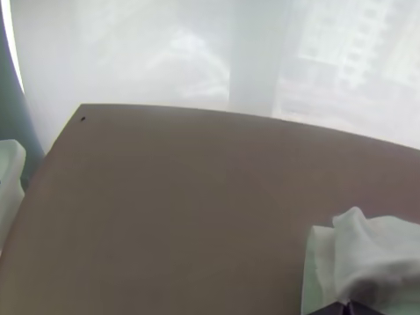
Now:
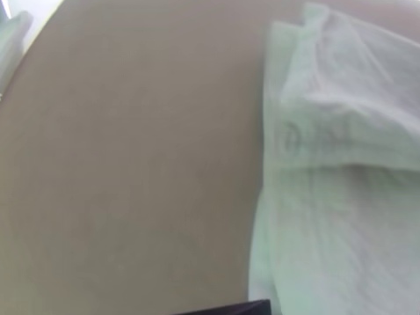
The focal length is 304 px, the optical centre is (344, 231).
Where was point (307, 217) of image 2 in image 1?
out of view
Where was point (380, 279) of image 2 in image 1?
out of view
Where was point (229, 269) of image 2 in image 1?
out of view
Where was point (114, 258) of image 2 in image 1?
out of view
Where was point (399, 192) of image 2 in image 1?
out of view
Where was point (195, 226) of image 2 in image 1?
out of view
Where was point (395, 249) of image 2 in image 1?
out of view
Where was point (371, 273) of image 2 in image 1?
out of view
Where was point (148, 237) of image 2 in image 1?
out of view
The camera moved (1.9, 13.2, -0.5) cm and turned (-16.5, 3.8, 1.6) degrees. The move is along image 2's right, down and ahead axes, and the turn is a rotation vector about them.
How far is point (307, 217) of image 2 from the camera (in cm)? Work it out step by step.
In image 1: out of view, so can't triangulate
Depth ≈ 19.4 cm
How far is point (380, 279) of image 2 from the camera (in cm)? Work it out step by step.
In image 1: out of view, so can't triangulate
Depth ≈ 19.9 cm
